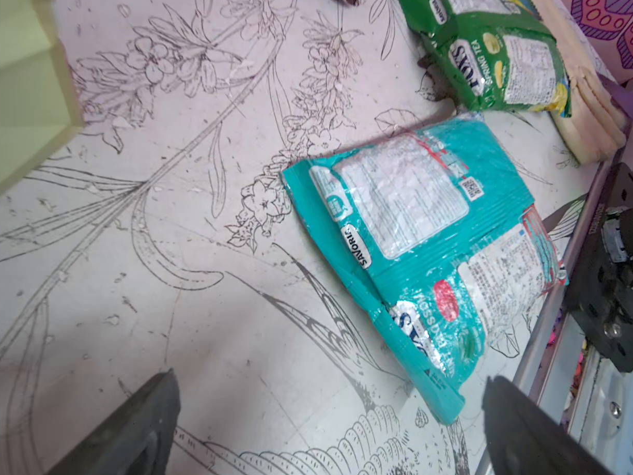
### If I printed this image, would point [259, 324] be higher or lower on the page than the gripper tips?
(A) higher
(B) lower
(A) higher

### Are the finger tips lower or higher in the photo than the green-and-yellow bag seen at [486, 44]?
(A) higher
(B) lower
(B) lower

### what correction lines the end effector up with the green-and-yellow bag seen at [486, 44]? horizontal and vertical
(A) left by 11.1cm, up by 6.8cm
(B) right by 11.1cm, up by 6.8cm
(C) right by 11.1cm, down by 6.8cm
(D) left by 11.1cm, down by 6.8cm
(B) right by 11.1cm, up by 6.8cm

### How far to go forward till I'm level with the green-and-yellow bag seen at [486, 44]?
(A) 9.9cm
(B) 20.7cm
(B) 20.7cm

